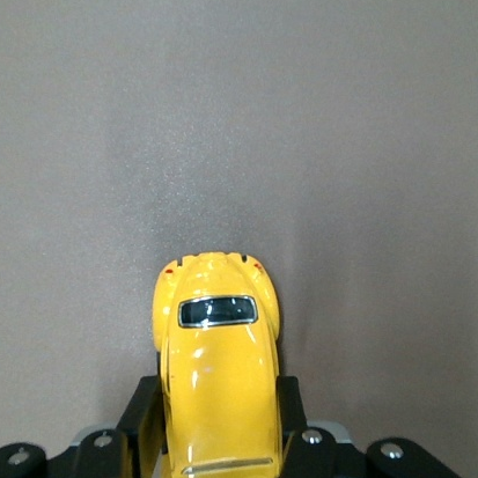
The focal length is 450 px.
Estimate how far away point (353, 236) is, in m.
0.183
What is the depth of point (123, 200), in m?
0.185
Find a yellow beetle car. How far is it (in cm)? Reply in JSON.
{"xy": [217, 313], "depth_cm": 14.9}
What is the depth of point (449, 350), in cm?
18.0
